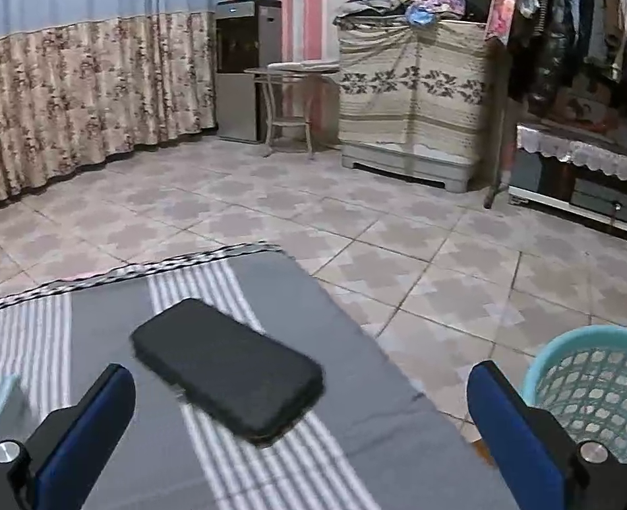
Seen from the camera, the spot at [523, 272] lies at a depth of 1.37 m.
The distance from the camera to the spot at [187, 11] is 2.43 m.
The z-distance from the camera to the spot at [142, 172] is 2.26 m.
